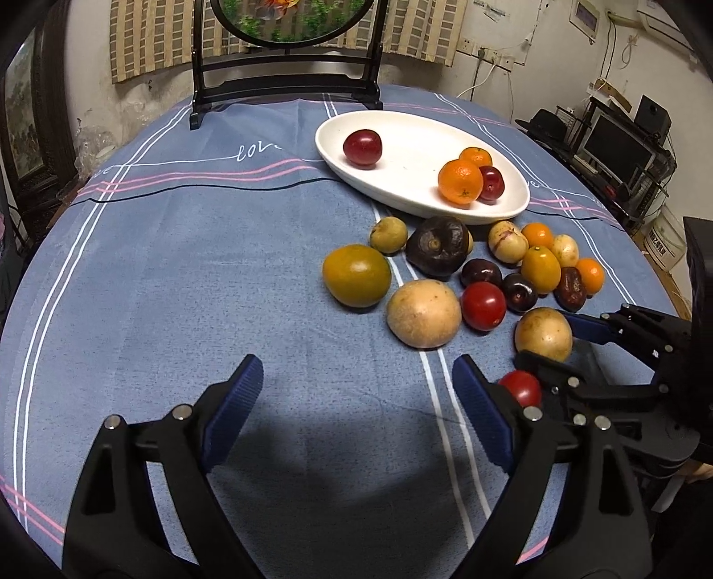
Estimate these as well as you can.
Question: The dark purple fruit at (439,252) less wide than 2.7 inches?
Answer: Yes

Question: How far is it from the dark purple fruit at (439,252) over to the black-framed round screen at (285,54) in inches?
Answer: 19.0

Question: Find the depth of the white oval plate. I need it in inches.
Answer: 13.9

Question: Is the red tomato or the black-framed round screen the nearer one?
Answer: red tomato

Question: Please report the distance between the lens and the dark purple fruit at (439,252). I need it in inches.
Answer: 7.3

